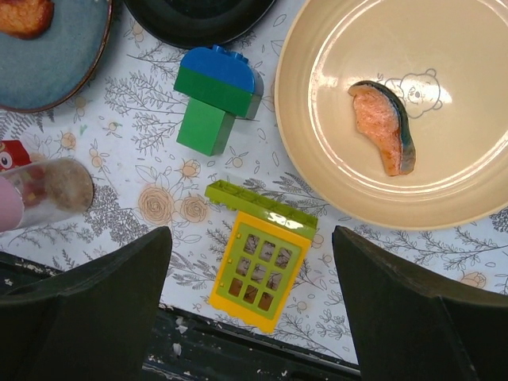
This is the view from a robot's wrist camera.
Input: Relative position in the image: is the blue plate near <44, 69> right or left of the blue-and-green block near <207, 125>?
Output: left
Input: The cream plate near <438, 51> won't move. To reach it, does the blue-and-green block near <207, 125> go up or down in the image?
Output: up
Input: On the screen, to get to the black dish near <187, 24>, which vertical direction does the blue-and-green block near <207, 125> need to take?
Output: up
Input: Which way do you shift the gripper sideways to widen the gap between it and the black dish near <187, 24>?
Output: right
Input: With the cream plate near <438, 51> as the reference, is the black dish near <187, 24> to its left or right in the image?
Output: left
